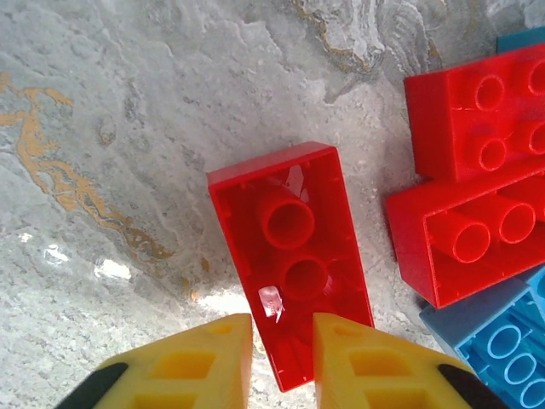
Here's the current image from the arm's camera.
A vertical line starts at the photo's centre and slides sideways. To reach a side edge without ever crossing the light blue lego seen at [492, 330], which way should it slide, left or right?
1) right
2) left
=> 2
If the light blue lego seen at [492, 330] were nudged away from the picture's centre line, which way would it travel, right or left?
1) right
2) left
=> 1
